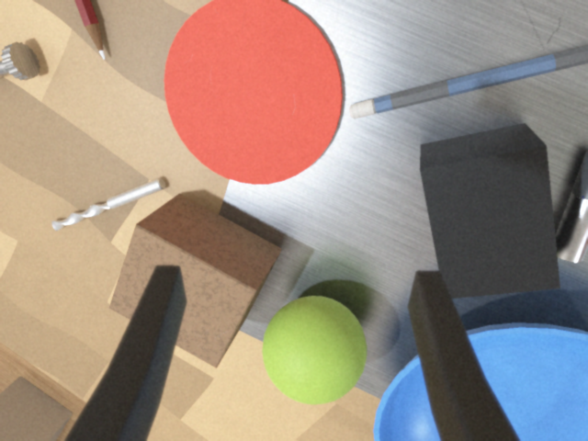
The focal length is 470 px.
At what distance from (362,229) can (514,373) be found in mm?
116

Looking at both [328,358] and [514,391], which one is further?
[514,391]

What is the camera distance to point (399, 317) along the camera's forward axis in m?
0.268

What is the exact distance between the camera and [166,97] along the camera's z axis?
9.75 inches

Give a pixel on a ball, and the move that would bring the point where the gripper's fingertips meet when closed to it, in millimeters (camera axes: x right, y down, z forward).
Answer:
(314, 350), offset (9, 49, 128)

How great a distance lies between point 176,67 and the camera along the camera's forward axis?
240mm

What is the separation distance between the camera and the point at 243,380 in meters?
0.318

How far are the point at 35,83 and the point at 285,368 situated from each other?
0.213 metres

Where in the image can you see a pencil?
(471, 82)

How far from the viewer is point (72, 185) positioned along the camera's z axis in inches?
11.44

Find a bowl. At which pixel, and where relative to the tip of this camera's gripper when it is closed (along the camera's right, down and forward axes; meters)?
(518, 378), offset (0.123, 0.073, 0.159)

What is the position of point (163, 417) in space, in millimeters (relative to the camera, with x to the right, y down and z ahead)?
(-97, 148, 352)

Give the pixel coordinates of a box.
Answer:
[208,270]

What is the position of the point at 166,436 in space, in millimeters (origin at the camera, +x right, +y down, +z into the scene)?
(-97, 166, 360)

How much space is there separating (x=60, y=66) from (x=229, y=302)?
0.532 feet

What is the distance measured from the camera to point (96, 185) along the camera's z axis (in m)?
0.286

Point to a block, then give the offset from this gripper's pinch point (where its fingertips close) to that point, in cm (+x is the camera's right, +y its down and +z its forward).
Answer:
(491,211), offset (7.9, -1.8, 8.9)

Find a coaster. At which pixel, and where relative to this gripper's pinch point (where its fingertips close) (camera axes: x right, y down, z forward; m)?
(253, 89), offset (-0.021, -0.080, 0.134)

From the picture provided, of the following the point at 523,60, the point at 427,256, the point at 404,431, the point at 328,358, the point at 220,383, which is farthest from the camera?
the point at 220,383

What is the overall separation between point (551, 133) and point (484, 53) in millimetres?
47

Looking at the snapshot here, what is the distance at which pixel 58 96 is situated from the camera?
0.882 ft

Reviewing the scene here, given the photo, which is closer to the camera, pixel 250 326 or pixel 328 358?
pixel 328 358

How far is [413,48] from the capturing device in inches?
8.37
